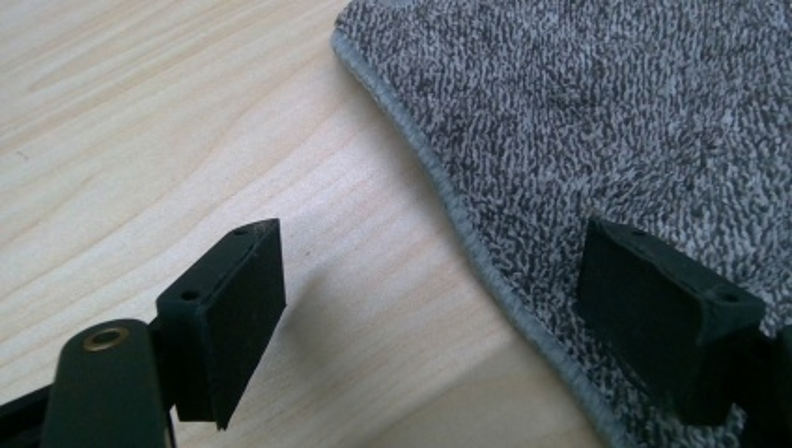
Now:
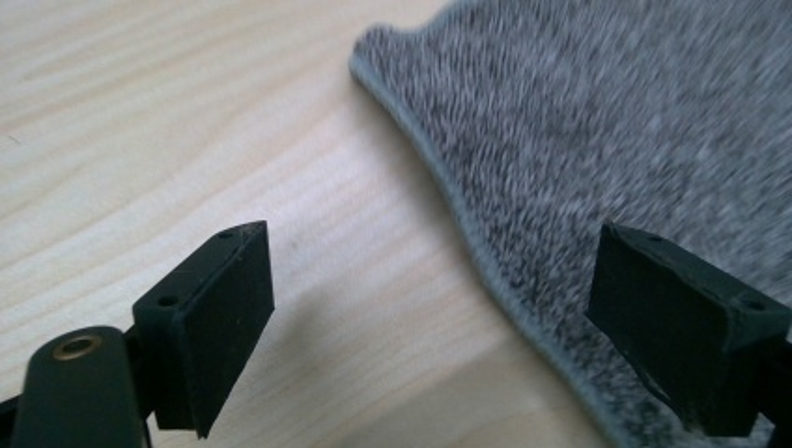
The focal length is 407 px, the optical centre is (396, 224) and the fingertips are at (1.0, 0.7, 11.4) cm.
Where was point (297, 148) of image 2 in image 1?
[306, 147]
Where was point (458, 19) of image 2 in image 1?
out of view
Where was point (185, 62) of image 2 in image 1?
[187, 61]
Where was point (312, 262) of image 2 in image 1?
[325, 269]
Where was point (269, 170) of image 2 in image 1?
[278, 173]
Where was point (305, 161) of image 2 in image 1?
[315, 161]
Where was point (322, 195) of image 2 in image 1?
[334, 196]
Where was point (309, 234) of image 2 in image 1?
[321, 241]
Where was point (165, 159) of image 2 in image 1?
[171, 167]
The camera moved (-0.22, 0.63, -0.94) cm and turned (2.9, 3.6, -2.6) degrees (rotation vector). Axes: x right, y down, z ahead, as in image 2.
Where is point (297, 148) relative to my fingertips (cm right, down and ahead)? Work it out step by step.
Match in image 1: (306, 147)
Lens distortion: small
Without the rotation = (306, 147) rotated by (-2.9, -3.6, 2.6) degrees = (283, 163)
Shift in y = 163 - 148 = 15 px
Pixels from centre = 163 - 224 = -61 px
Depth = (focal length * move down - pixels from centre * move ahead) / shift = (407 * 0.63 - (-61) * (-0.94)) / 15 = (256.41 - 57.34) / 15 = 199.07 / 15 = 13.3 cm
Right of the camera = (x - centre x) * depth / focal length = (297 - 396) * 13.3 / 407 = -3.2 cm
Down from the camera = (y - centre y) * depth / focal length = (148 - 224) * 13.3 / 407 = -2.5 cm
From the fingertips = (right, down, depth) - fingertips = (-3.2, -2.5, 13.3) - (1.0, 0.7, 11.4) = (-4.2, -3.2, 1.9) cm
Would the fingertips close on that exact spot? no
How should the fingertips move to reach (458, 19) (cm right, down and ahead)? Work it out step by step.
Match in image 1: out of view, so can't triangulate
Depth ≈ 15.1 cm
Right of the camera = (x - centre x) * depth / focal length = (458 - 396) * 15.1 / 407 = 2.3 cm
Down from the camera = (y - centre y) * depth / focal length = (19 - 224) * 15.1 / 407 = -7.6 cm
From the fingertips = (right, down, depth) - fingertips = (2.3, -7.6, 15.1) - (1.0, 0.7, 11.4) = (1.3, -8.3, 3.7) cm
Would the fingertips close on that exact spot? no
